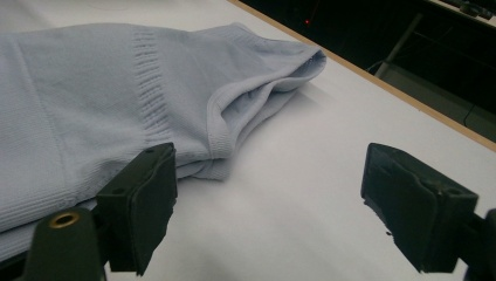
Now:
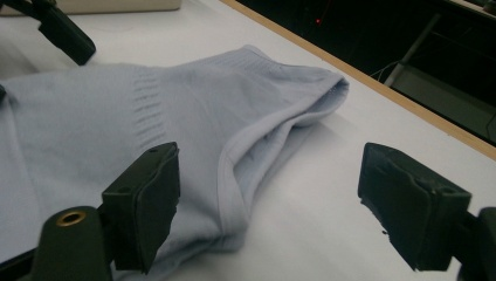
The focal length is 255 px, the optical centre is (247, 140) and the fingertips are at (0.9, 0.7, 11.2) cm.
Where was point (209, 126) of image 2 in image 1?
[199, 75]
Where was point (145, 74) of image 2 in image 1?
[144, 29]
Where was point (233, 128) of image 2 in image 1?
[221, 81]
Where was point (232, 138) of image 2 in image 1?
[220, 89]
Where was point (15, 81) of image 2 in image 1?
[25, 30]
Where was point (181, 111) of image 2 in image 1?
[176, 60]
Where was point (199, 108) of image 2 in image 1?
[191, 60]
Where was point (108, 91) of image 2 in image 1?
[111, 39]
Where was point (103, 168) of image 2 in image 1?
[107, 100]
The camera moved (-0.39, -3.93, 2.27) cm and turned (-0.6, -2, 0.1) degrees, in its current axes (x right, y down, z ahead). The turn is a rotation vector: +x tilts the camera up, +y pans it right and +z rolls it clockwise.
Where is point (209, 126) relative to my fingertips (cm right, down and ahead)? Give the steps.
Same point in image 1: (199, 75)
Lens distortion: small
Without the rotation = (199, 75) rotated by (0.6, 2, -0.1) degrees = (208, 73)
Parallax in y = 73 - 126 = -53 px
Pixels from centre = 73 - 140 = -67 px
Depth = (focal length * move down - pixels from centre * move ahead) / parallax = (255 * (-3.93) - (-67) * 2.27) / (-53) = (-1002.15 - (-152.09)) / (-53) = -850.06 / (-53) = 16.0 cm
Right of the camera = (x - centre x) * depth / focal length = (209 - 247) * 16.0 / 255 = -2.4 cm
Down from the camera = (y - centre y) * depth / focal length = (126 - 140) * 16.0 / 255 = -0.9 cm
From the fingertips = (right, down, depth) - fingertips = (-2.4, -0.9, 16.0) - (0.9, 0.7, 11.2) = (-3.3, -1.6, 4.8) cm
Would closing now pinch that exact spot? no
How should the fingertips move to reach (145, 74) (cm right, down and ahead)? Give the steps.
Same point in image 1: (144, 29)
Lens distortion: small
Without the rotation = (144, 29) rotated by (0.6, 2, -0.1) degrees = (154, 27)
Parallax in y = 27 - 74 = -47 px
Pixels from centre = 27 - 140 = -113 px
Depth = (focal length * move down - pixels from centre * move ahead) / parallax = (255 * (-3.93) - (-113) * 2.27) / (-47) = (-1002.15 - (-256.51)) / (-47) = -745.64 / (-47) = 15.9 cm
Right of the camera = (x - centre x) * depth / focal length = (145 - 247) * 15.9 / 255 = -6.4 cm
Down from the camera = (y - centre y) * depth / focal length = (74 - 140) * 15.9 / 255 = -4.1 cm
From the fingertips = (right, down, depth) - fingertips = (-6.4, -4.1, 15.9) - (0.9, 0.7, 11.2) = (-7.3, -4.8, 4.7) cm
Would closing now pinch that exact spot? no
